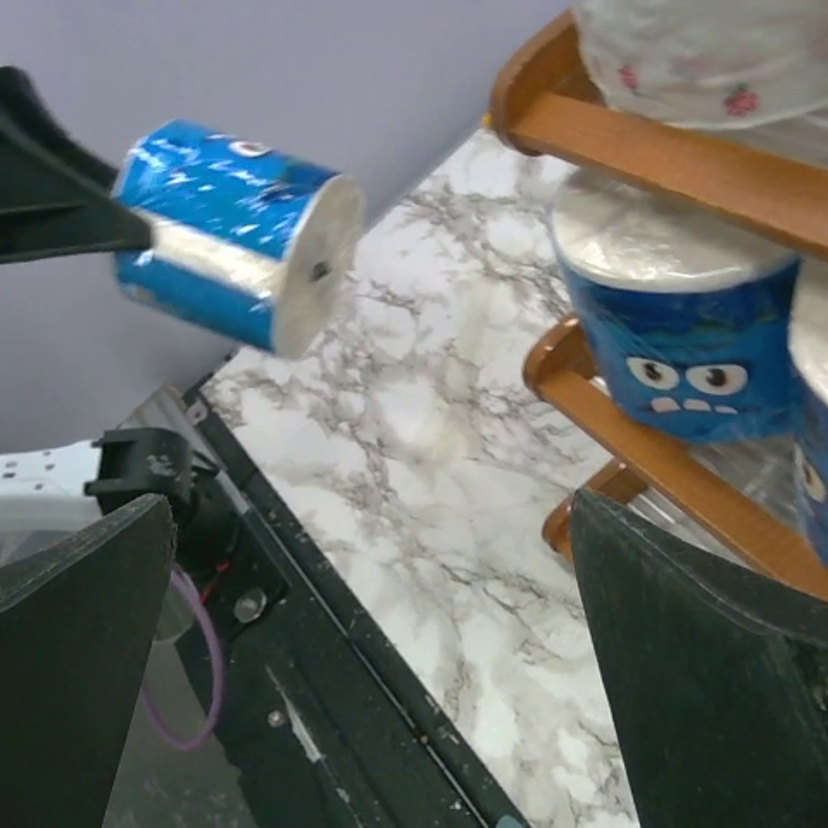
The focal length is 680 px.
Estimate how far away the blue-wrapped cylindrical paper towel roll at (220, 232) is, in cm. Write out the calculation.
Actual size ≈ 12.4 cm
Endpoints: (114, 193), (343, 277)
Apparent size = √((343 - 114)² + (277 - 193)²) = 244 px
Distance = focal length · actual size / apparent size = 680 · 12.4 / 244 = 34.6 cm
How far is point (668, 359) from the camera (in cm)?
26.3
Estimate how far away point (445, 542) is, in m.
0.52
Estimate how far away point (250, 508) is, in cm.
65.5
